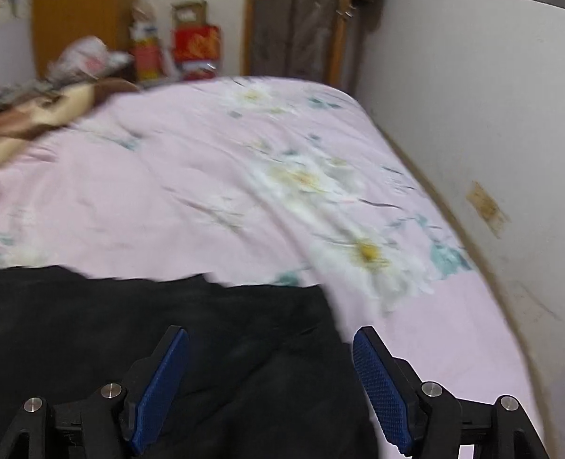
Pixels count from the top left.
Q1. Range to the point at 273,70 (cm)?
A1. The depth is 267.4 cm.

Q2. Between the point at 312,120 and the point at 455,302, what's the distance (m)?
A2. I'd say 0.564 m.

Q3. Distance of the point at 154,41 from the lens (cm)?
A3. Around 193.8 cm.

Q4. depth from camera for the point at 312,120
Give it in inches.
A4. Estimated at 27.9 in.

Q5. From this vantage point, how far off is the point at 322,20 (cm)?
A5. Approximately 234.7 cm.

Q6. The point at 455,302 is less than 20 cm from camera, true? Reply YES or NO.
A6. NO

